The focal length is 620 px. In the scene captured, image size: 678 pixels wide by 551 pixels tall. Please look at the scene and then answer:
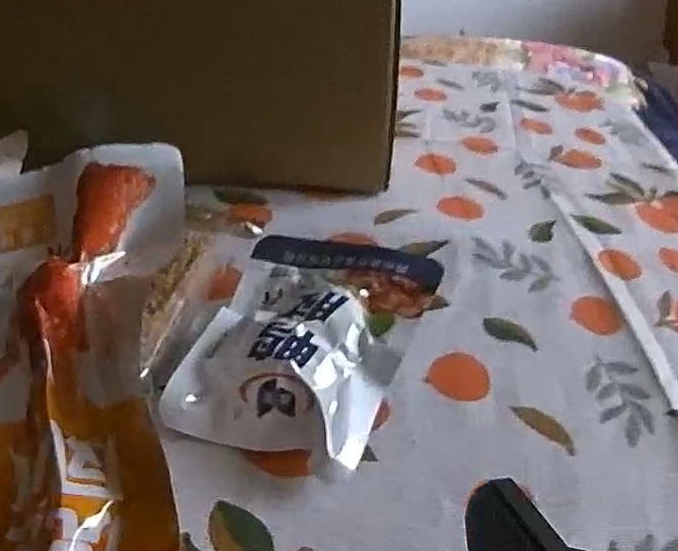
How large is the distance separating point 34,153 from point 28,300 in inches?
5.70

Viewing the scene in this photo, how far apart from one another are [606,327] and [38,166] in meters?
0.256

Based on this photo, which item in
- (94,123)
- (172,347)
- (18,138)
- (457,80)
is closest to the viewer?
(172,347)

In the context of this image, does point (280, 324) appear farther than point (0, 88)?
No

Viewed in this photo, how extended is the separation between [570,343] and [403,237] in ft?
0.260

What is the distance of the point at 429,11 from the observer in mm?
1927

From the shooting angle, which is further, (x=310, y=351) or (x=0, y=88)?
(x=0, y=88)

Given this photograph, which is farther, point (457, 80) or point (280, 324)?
point (457, 80)

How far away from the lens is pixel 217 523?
0.143 metres

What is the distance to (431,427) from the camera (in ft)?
0.564

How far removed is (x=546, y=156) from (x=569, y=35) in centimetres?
192.8

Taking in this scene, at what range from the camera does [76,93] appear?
0.790 feet

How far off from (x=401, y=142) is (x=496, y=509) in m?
0.242

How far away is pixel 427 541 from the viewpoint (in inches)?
5.62

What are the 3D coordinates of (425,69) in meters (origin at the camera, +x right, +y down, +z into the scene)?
(0.063, -0.140, 0.407)

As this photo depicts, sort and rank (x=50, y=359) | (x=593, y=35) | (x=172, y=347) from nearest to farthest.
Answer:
(x=50, y=359) → (x=172, y=347) → (x=593, y=35)

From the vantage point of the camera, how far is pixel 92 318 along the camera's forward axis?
0.143 metres

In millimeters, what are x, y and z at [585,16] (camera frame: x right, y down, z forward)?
(886, -876, 1888)

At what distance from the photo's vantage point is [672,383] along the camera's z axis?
189 millimetres

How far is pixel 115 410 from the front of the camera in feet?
0.409

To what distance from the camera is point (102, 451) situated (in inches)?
4.72

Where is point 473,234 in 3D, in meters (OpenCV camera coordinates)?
(0.056, -0.017, 0.251)

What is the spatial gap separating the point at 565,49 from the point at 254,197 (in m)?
1.232
